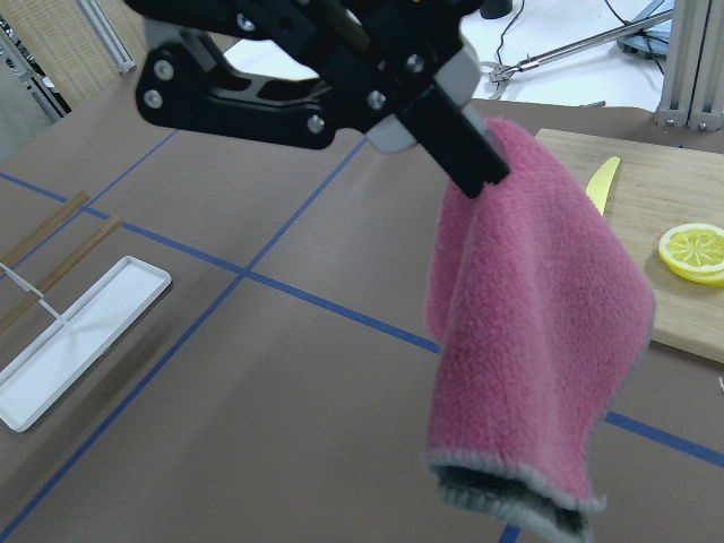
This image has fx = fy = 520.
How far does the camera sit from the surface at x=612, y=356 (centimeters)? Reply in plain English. It's about 19.8 cm away.
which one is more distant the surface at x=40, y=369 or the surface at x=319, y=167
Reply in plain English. My answer is the surface at x=319, y=167.
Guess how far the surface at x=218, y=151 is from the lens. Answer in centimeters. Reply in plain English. About 87.7 cm from the camera.
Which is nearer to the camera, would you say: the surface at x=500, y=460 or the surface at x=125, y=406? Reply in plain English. The surface at x=500, y=460, it seems.
